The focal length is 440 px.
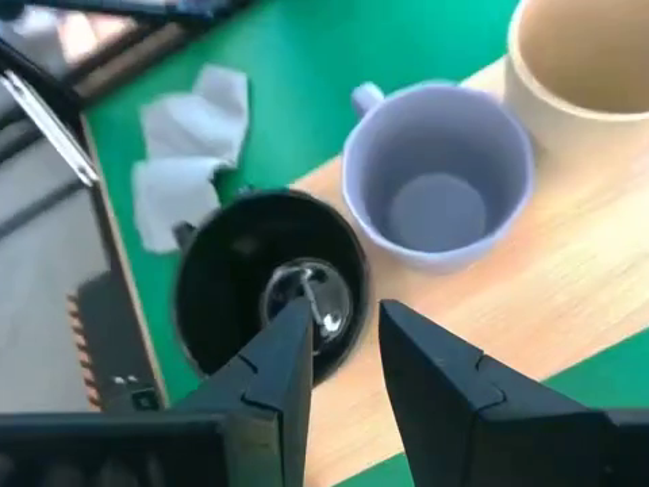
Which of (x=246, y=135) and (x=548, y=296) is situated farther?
(x=246, y=135)

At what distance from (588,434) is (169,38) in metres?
0.65

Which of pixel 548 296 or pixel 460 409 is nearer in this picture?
pixel 460 409

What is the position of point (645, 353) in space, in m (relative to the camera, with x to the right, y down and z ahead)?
(0.272, 0.094, 0.376)

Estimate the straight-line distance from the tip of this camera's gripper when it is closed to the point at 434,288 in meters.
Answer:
0.19

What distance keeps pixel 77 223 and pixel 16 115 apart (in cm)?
17.3

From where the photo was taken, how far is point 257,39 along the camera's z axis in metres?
0.56

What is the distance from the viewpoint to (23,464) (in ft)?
0.12

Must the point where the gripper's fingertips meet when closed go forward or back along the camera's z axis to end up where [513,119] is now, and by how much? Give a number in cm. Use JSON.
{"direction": "forward", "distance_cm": 8.9}

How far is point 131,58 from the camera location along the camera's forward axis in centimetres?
57.9

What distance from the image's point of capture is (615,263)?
0.873ft

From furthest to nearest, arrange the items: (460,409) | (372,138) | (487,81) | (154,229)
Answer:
(154,229)
(487,81)
(372,138)
(460,409)

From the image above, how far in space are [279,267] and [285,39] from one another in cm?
36.9

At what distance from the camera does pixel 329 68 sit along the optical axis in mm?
525

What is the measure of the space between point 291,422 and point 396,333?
0.04 metres

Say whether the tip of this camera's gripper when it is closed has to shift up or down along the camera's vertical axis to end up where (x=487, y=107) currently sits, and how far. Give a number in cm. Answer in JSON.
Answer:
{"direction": "up", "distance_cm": 8.3}

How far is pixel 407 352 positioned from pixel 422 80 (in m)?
0.46

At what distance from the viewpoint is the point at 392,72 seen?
1.650ft

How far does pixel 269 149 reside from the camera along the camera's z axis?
51.7 cm

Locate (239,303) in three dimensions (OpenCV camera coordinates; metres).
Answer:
(-0.055, 0.039, 0.287)

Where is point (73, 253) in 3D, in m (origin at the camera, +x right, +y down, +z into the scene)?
(-0.328, 0.013, 0.566)

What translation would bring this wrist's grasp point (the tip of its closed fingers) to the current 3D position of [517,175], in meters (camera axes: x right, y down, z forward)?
(0.081, -0.050, 0.096)

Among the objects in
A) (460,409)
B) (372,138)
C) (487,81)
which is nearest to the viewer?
(460,409)

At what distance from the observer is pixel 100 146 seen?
0.58 m

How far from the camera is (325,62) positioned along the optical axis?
0.53m

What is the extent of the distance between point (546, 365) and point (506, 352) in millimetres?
23

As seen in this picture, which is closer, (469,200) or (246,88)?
(469,200)
